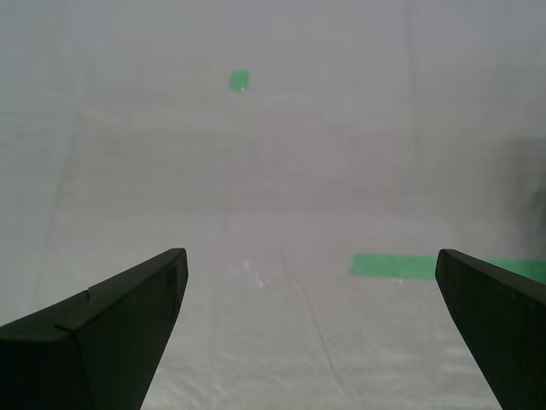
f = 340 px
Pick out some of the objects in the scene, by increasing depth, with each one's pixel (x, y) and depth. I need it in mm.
green tape strip: [369, 265]; 281 mm
small green square: [240, 79]; 343 mm

